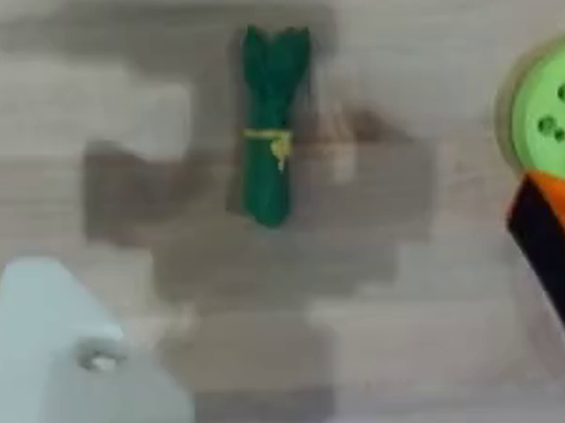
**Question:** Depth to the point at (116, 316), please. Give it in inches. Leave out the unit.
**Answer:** 14.2

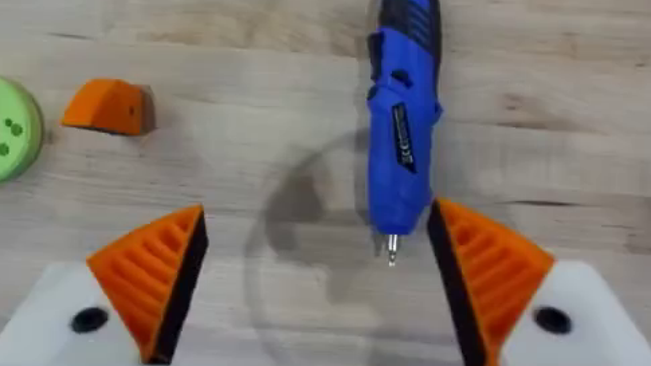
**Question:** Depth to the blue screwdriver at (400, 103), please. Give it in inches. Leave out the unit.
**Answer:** 14.1

